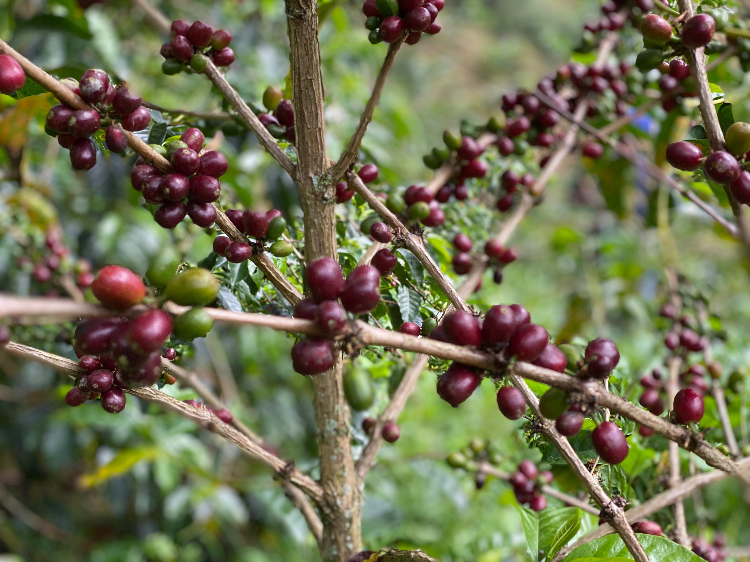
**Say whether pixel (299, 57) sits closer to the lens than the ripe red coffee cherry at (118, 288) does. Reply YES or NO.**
NO

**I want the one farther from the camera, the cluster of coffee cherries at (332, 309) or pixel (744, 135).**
pixel (744, 135)

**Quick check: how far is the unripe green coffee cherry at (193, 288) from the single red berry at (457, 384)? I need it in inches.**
3.6 in

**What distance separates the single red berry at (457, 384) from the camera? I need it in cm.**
26.1 cm

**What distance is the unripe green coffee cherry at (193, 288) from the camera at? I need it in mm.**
247 mm

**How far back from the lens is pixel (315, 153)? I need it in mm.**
336 mm

